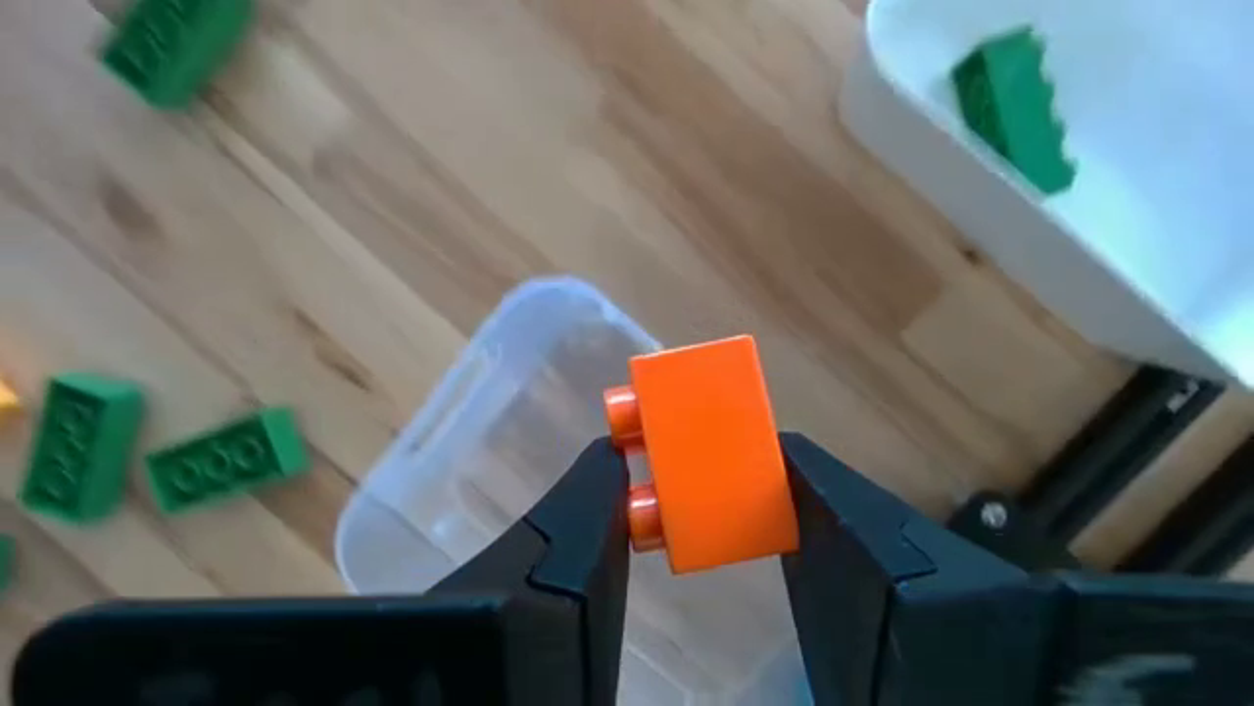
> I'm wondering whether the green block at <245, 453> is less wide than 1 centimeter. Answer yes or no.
No
